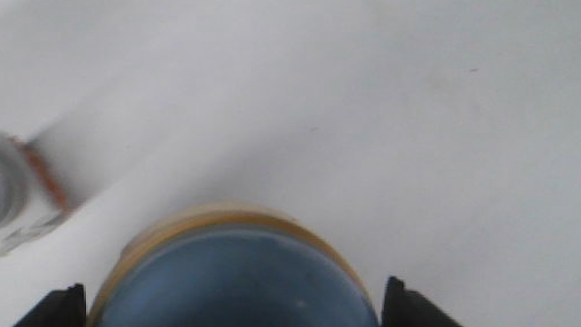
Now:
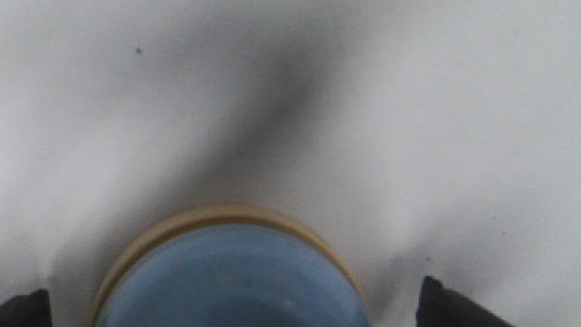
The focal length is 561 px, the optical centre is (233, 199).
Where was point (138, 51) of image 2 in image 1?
[311, 129]
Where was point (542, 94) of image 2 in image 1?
[512, 170]
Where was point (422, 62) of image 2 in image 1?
[450, 148]
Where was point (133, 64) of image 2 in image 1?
[309, 135]
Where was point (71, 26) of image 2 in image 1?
[282, 115]
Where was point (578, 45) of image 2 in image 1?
[531, 147]
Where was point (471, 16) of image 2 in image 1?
[476, 128]
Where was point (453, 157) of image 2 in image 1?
[464, 197]
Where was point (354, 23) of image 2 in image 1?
[417, 126]
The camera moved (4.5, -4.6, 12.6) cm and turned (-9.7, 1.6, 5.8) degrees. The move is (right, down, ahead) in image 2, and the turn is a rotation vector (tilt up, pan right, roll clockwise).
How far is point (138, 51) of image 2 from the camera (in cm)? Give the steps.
Match in image 1: (311, 129)
Lens distortion: small
Corrected for the turn = (311, 129) rotated by (9.7, -1.6, -5.8) degrees = (285, 23)
Disparity in x = 285 − 138 = 147 px
Pixels from centre = 285 − 233 = 52 px
Depth = (focal length × move right − pixels from centre × move ahead) / disparity = (561 × 4.5 − 52 × 12.6) / 147 = (2524.5 − 655.2) / 147 = 1869.3 / 147 = 12.7 cm
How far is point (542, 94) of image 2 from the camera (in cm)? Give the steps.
Match in image 1: (512, 170)
Lens distortion: small
Corrected for the turn = (512, 170) rotated by (9.7, -1.6, -5.8) degrees = (491, 46)
Disparity in x = 491 − 542 = -51 px
Pixels from centre = 491 − 233 = 258 px
Depth = (focal length × move right − pixels from centre × move ahead) / disparity = (561 × 4.5 − 258 × 12.6) / (-51) = (2524.5 − 3250.8) / (-51) = -726.3 / (-51) = 14.2 cm
